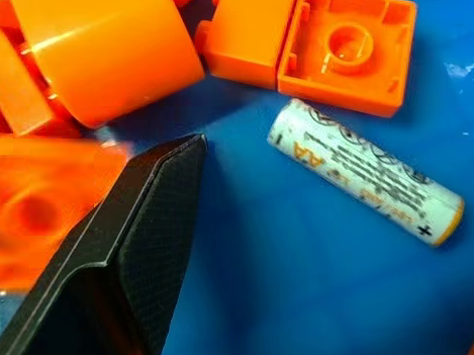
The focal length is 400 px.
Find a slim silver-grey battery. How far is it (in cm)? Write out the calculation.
Pixel: (412, 200)
Edges: (276, 118), (455, 227)
Size in pixels = sqrt((455 - 276)^2 + (227 - 118)^2) = 210 px
True size ≈ 4.9 cm
Distance = focal length * true size / size in pixels = 400 * 4.9 / 210 = 9.3 cm
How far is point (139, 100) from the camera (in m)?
0.091
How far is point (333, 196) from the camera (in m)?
0.104
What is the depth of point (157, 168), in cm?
7.6
